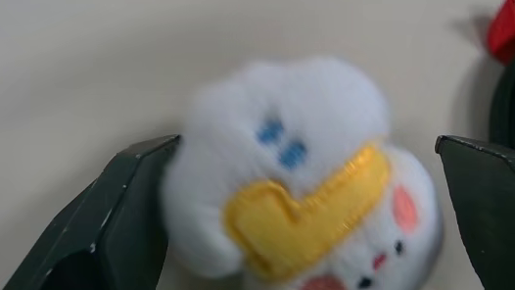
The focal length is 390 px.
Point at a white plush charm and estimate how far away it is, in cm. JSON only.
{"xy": [302, 173], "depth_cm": 7.8}
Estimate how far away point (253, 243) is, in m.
0.076
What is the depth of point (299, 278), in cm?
7.7
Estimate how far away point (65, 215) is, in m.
0.064
